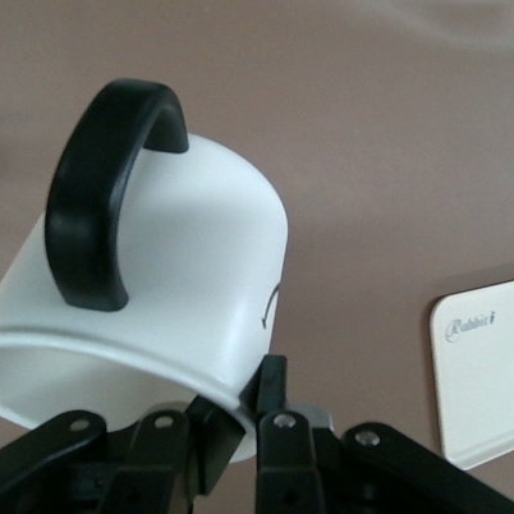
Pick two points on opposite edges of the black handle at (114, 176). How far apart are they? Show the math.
Physical size ≈ 5.8 cm
Edges: (66, 299), (151, 83)
Size in the image = sqrt((151 - 66)^2 + (299 - 83)^2) = 232 px
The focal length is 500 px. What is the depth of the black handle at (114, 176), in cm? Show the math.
Depth = focal length * physical size / size in the image = 500 * 5.8 / 232 = 12.5 cm
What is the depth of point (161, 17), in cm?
49.3
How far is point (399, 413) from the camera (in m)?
0.592
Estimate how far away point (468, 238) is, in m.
0.651
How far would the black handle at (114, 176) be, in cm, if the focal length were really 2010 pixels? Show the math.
Depth = focal length * physical size / size in the image = 2010 * 5.8 / 232 = 50.2 cm
